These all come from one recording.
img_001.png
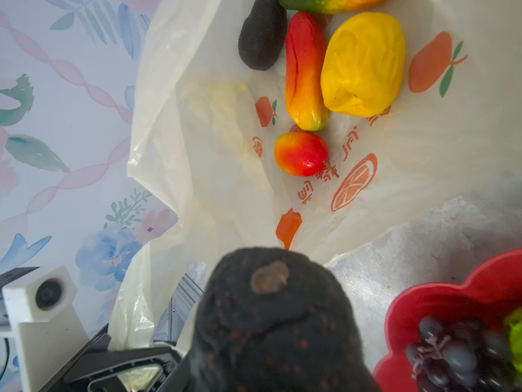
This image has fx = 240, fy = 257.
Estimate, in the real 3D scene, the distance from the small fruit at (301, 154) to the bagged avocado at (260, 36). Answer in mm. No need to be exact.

150 mm

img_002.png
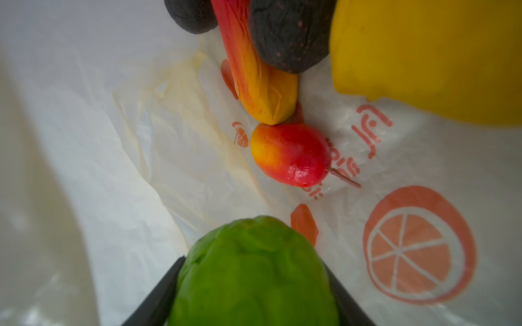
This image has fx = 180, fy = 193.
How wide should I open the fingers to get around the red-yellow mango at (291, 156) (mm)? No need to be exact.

63 mm

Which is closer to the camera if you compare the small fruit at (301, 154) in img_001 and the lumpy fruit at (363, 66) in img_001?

the lumpy fruit

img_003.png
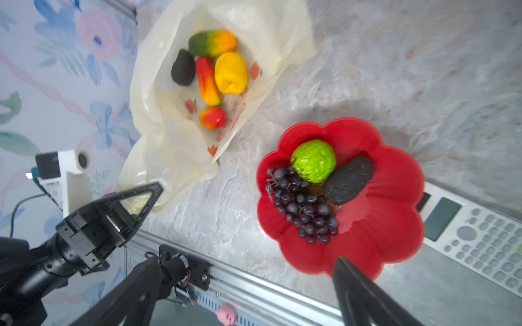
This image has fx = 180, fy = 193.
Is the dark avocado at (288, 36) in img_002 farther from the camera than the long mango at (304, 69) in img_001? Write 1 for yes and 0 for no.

0

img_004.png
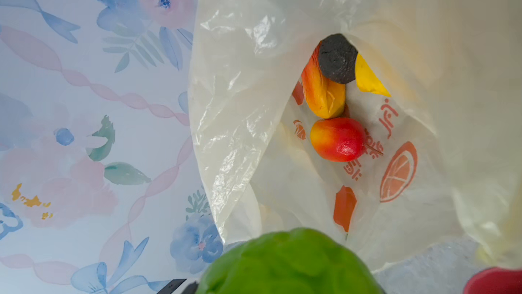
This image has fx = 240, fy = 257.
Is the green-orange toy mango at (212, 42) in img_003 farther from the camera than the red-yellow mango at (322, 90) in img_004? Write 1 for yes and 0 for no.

1

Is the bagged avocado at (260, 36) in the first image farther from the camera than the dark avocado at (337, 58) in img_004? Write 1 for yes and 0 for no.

1

